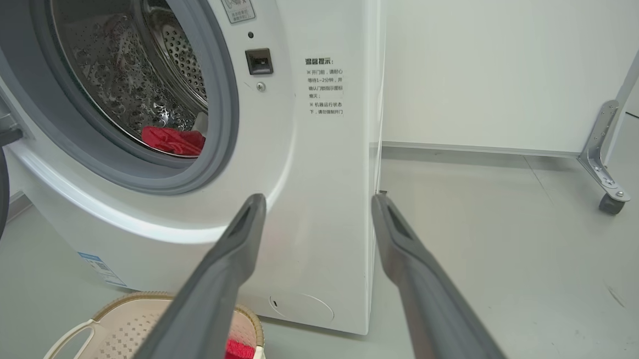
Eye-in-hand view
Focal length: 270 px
Seen from the camera, the surface at (11, 66) lies at a depth of 28 centimetres.
Measured from the camera, the surface at (538, 178) sits behind the surface at (298, 312) by 33 centimetres.
Out of the white wall near (506, 63) and the surface at (77, 320), closest to the camera is the surface at (77, 320).
The distance between the lens and the surface at (465, 276) is 54 centimetres.
